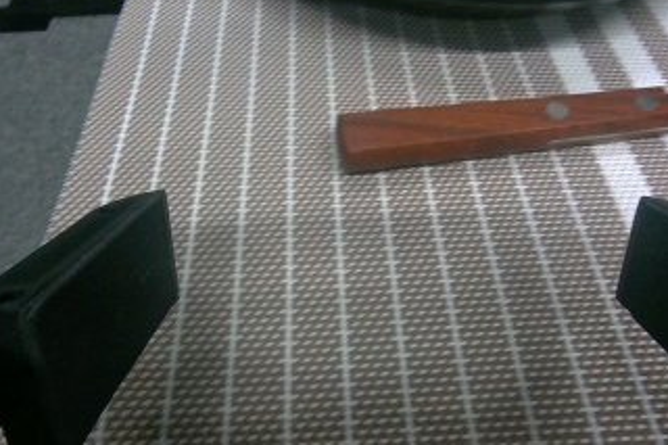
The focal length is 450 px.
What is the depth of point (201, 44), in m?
0.16
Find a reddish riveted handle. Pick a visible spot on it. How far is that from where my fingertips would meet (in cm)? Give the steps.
Where the fingertips would meet: pixel (393, 224), depth ≈ 11.4 cm
Reddish riveted handle: pixel (506, 126), depth ≈ 12.5 cm
Ahead = object depth - fingertip depth = 12.5 - 11.4 = 1.1 cm
Right of the fingertips ≈ 3.2 cm
Down from the fingertips ≈ -2.6 cm
Straight-line distance = √(ahead² + right² + down²) = √(1.1² + 3.2² + (-2.6)²) = 4.3 cm
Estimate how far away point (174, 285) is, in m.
0.10
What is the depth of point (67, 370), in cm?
5.9
